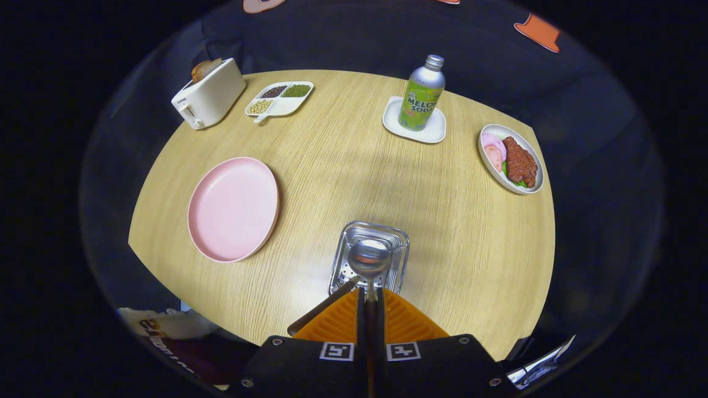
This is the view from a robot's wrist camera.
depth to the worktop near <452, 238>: 29.4 cm
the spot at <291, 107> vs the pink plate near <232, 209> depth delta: 8.9 cm
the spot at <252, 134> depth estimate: 38.8 cm
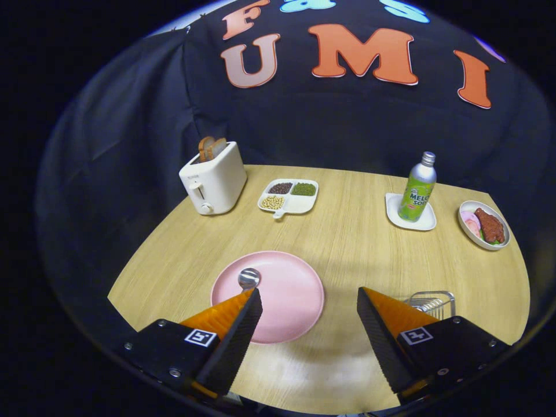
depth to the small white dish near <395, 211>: 41.4 cm
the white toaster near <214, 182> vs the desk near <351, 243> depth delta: 7.8 cm
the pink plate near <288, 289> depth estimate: 30.5 cm
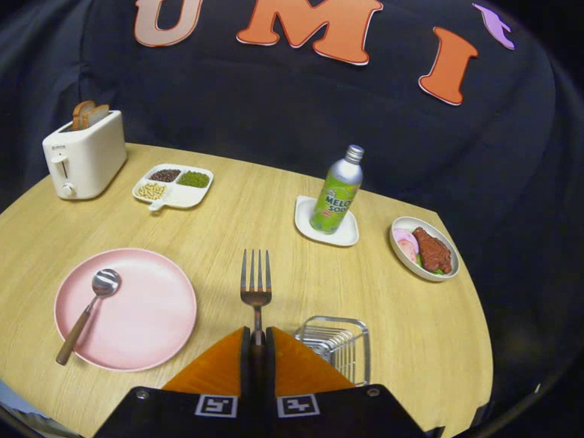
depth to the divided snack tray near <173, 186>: 47.3 cm
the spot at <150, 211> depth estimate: 41.7 cm
